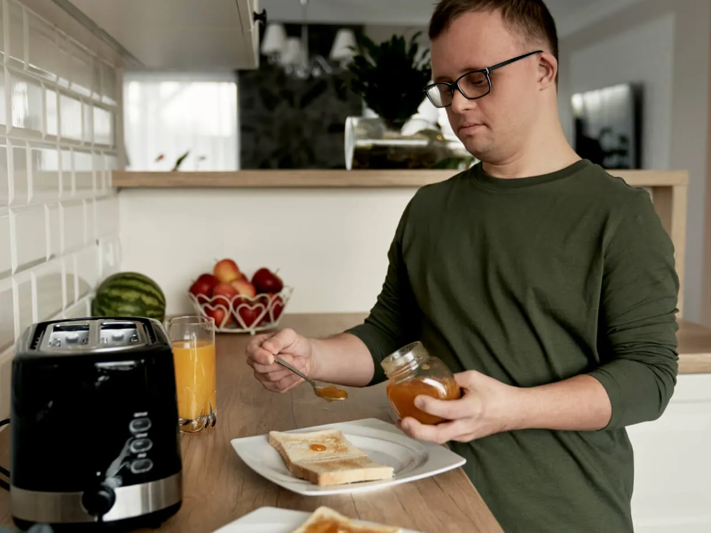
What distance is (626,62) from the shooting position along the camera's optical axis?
609cm

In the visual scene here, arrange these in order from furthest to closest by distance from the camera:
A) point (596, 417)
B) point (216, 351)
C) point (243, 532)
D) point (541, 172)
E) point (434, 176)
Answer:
point (434, 176) > point (216, 351) > point (541, 172) > point (596, 417) > point (243, 532)

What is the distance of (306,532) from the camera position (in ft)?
2.50

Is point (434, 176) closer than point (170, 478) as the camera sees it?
No

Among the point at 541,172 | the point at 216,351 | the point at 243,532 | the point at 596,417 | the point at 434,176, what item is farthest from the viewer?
the point at 434,176

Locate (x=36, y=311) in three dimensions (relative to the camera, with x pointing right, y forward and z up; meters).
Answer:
(-0.52, 1.38, -0.07)

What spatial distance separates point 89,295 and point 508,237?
1.01 meters

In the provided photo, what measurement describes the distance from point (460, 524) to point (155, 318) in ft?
3.90

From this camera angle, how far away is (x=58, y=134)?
1.52 meters

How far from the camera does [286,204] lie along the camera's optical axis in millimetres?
2189

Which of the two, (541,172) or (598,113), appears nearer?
(541,172)

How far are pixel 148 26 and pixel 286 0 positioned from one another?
17.8 ft

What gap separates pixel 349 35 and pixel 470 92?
5858mm

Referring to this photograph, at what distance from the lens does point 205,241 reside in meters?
2.19

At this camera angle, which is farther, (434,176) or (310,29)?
(310,29)

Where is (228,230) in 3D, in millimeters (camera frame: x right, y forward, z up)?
(-333, 2190, 94)

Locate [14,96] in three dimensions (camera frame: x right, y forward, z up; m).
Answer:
(-0.51, 1.25, 0.25)

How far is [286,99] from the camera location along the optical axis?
298 inches

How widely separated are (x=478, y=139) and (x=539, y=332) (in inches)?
11.3

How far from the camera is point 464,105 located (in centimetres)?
112

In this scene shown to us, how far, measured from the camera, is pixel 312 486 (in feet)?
2.95

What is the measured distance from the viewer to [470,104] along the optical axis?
1127 mm

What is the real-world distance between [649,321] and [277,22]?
687 centimetres
